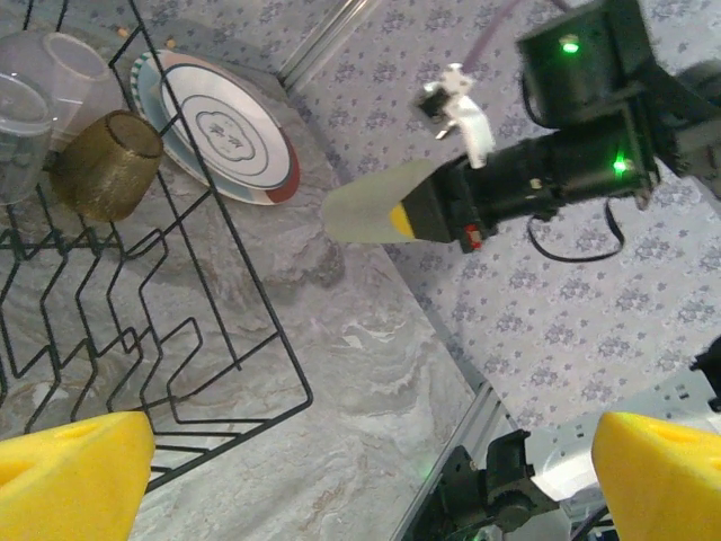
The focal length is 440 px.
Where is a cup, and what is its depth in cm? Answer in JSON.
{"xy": [104, 174], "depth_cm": 35.7}
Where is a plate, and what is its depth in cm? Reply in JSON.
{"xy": [239, 138], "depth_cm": 61.9}
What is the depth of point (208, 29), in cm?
70.0
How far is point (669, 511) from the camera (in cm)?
7.1
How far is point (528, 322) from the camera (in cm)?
79.8
